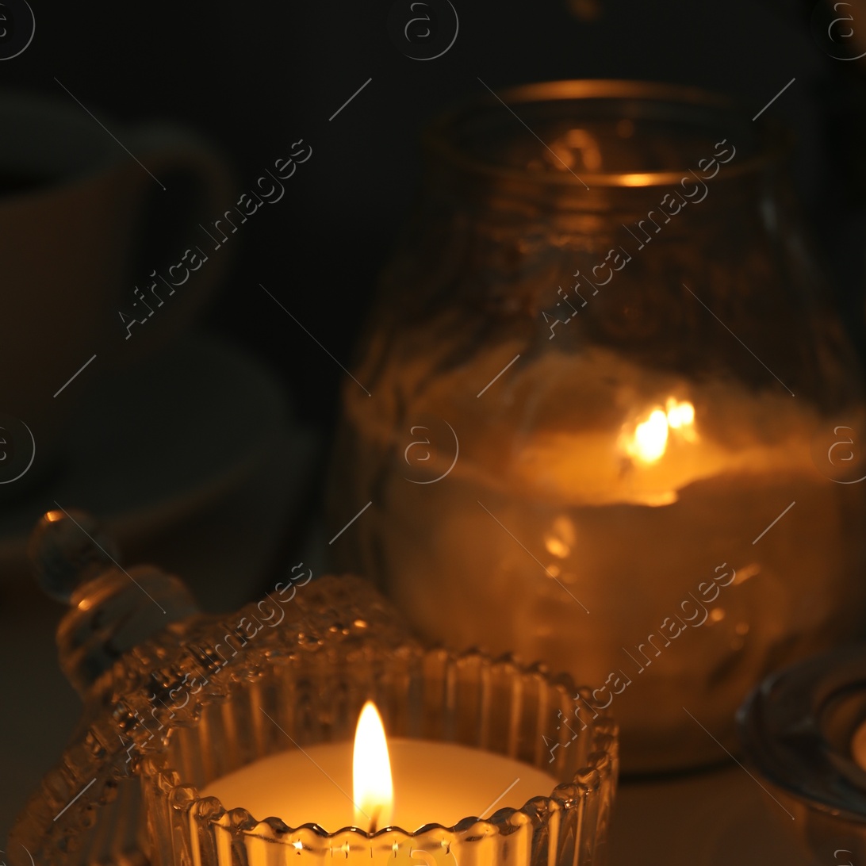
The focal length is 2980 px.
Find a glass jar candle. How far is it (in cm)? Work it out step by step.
Pixel: (615, 408)
Edges: (546, 89), (683, 762)
Apparent span = √((683 - 546)² + (762 - 89)²) = 687 px
True span ≈ 12.5 cm
Depth = focal length × true span / apparent span = 2980 × 12.5 / 687 = 54.2 cm
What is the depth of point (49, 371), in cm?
62.4
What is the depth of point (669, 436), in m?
0.540
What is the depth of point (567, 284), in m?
0.541
